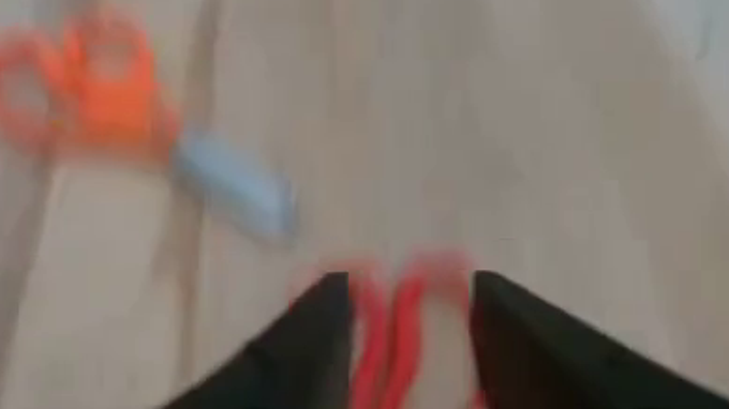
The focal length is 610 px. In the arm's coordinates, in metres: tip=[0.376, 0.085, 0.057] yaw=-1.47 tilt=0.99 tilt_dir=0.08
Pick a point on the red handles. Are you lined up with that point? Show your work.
Red handles: at (394, 366)
Where the gripper would land, going straight down: (382, 404)
Gap right in the image ≈ 0.003 m
Gap up in the image ≈ 0.011 m
Image right, in the arm's axes = (cos(yaw), sin(yaw)) = (cos(-1.47), sin(-1.47)) = (0.101, -0.995)
Image up, in the arm's axes = (-sin(yaw), cos(yaw)) = (0.995, 0.101)
Move = gap right × image right + gap up × image up = 0.003 × (0.101, -0.995) + 0.011 × (0.995, 0.101) = (0.011, -0.002) m
Goal = tip + move = (0.376, 0.085) + (0.011, -0.002) = (0.387, 0.083) m
Distance to move = √(0.011² + (-0.002)²) = 0.011 m
Lined up (within 0.02 m)? 0.011 < 0.02, so yes
